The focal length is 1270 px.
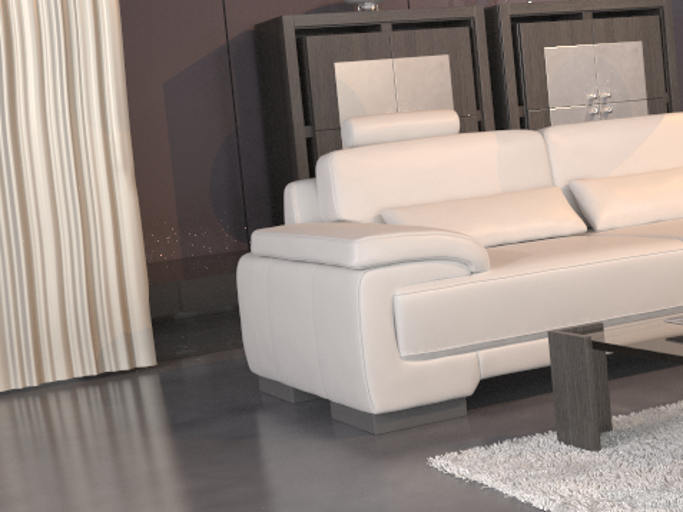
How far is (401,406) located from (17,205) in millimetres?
1845

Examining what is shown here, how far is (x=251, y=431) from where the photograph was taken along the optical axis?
3571 millimetres

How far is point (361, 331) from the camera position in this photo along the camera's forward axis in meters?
3.31

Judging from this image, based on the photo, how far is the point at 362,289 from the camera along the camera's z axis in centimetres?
330

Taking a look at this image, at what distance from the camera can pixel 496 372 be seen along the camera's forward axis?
348 cm

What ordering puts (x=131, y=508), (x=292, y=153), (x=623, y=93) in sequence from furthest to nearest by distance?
(x=623, y=93), (x=292, y=153), (x=131, y=508)

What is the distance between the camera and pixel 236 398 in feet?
13.3

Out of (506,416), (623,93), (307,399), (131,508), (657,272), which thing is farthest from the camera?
(623,93)

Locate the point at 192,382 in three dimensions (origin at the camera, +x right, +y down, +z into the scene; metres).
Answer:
(-0.52, 0.44, 4.42)

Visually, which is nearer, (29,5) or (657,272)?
(657,272)

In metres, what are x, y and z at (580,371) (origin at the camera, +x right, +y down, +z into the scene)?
(0.55, 0.27, 2.93)

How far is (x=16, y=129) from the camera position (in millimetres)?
4539

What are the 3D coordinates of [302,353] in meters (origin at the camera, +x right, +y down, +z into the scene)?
(-0.11, 0.28, 3.67)

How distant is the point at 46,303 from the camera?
4605 mm

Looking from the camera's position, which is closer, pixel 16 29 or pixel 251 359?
pixel 251 359

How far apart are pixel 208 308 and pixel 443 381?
180 centimetres

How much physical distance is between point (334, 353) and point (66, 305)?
1538mm

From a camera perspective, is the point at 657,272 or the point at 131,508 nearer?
the point at 131,508

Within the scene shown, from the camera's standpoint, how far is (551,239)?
407 centimetres

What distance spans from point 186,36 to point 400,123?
2107 millimetres

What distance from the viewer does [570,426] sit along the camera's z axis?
9.84ft

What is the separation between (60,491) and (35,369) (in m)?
1.51

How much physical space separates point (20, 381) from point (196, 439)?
1.27 metres
